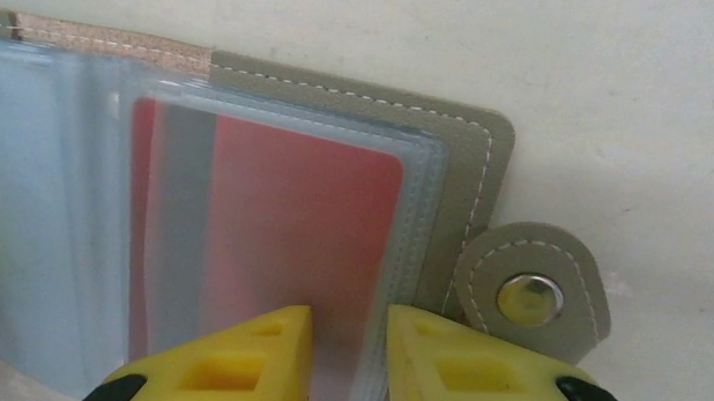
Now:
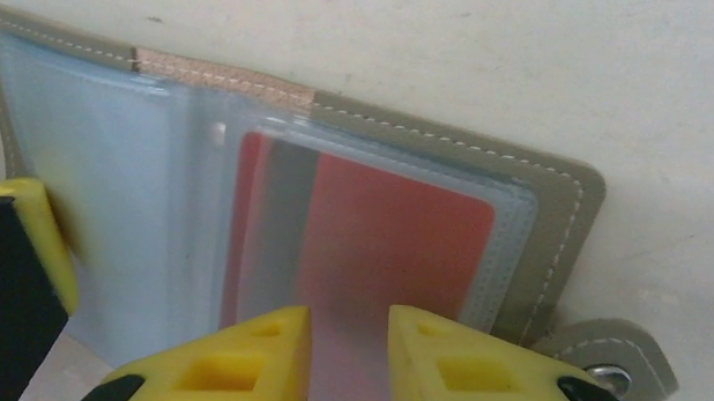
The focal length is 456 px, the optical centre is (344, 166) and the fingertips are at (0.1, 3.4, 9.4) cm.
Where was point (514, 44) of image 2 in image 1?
[444, 11]
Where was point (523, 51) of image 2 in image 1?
[453, 18]
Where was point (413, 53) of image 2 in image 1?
[340, 23]
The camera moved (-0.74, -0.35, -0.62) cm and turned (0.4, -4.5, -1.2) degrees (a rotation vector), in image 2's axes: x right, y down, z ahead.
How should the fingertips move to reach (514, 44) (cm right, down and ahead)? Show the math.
In image 1: (444, 11)
Lens distortion: small
Without the rotation = (444, 11) rotated by (-0.4, 4.5, 1.2) degrees = (485, 14)
Disparity in y = 14 − 44 = -30 px
Pixels from centre = 14 − 166 = -152 px
Depth = (focal length × move down − pixels from centre × move ahead) ÷ disparity = (456 × (-0.35) − (-152) × (-0.62)) ÷ (-30) = (-159.6 − 94.24) ÷ (-30) = -253.84 ÷ (-30) = 8.5 cm
Right of the camera = (x − centre x) × depth ÷ focal length = (514 − 344) × 8.5 ÷ 456 = 3.2 cm
Down from the camera = (y − centre y) × depth ÷ focal length = (44 − 166) × 8.5 ÷ 456 = -2.3 cm
From the fingertips = (right, down, depth) − fingertips = (3.2, -2.3, 8.5) − (0.1, 3.4, 9.4) = (3.1, -5.7, -0.9) cm
Is that point where the fingertips would close? no
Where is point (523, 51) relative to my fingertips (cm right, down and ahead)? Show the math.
In image 1: (453, 18)
Lens distortion: small
Without the rotation = (453, 18) rotated by (-0.4, 4.5, 1.2) degrees = (495, 21)
Disparity in y = 21 − 51 = -30 px
Pixels from centre = 21 − 166 = -145 px
Depth = (focal length × move down − pixels from centre × move ahead) ÷ disparity = (456 × (-0.35) − (-145) × (-0.62)) ÷ (-30) = (-159.6 − 89.9) ÷ (-30) = -249.5 ÷ (-30) = 8.3 cm
Right of the camera = (x − centre x) × depth ÷ focal length = (523 − 344) × 8.3 ÷ 456 = 3.3 cm
Down from the camera = (y − centre y) × depth ÷ focal length = (51 − 166) × 8.3 ÷ 456 = -2.1 cm
From the fingertips = (right, down, depth) − fingertips = (3.3, -2.1, 8.3) − (0.1, 3.4, 9.4) = (3.2, -5.5, -1.1) cm
Is that point where the fingertips would close? no
